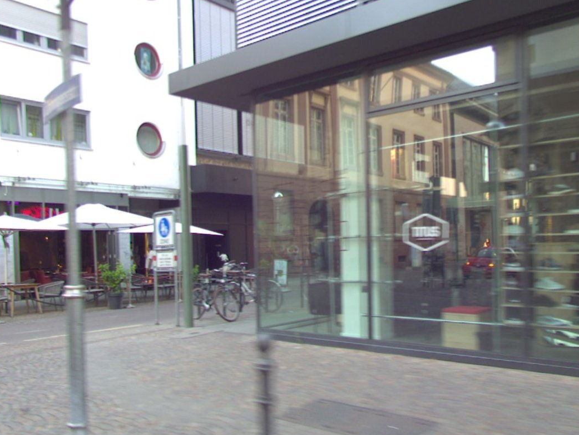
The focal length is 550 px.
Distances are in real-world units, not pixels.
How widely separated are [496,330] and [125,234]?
13.9 metres

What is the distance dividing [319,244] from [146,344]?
10.3 ft

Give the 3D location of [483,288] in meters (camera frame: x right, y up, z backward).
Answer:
(3.79, -1.35, -10.71)

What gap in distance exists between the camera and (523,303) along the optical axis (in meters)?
7.27

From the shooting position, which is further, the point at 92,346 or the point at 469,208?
the point at 469,208

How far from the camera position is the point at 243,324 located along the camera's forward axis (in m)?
10.5

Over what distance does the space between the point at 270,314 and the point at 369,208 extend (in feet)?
17.6

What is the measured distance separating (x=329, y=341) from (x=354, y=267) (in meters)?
1.12

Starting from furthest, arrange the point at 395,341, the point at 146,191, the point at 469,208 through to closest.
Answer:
the point at 146,191 > the point at 469,208 > the point at 395,341

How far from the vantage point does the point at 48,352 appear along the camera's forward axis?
328 inches

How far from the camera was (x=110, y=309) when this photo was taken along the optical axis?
47.8ft

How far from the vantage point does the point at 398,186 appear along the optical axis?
727 cm

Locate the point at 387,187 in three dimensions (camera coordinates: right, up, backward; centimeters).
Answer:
(134, 38, -757)

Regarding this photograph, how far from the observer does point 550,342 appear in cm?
589

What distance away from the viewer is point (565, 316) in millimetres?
6880

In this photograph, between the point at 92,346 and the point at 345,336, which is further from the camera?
the point at 92,346

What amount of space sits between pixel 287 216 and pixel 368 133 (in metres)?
18.5

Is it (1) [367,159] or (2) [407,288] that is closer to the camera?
(1) [367,159]

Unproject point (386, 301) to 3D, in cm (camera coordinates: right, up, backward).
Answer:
(138, -114, -776)

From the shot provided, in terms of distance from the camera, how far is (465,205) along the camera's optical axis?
434 inches

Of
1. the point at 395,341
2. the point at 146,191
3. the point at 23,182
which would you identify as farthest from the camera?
the point at 146,191

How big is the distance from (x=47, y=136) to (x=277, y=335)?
12.9 m

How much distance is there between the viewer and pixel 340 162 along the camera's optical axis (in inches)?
319
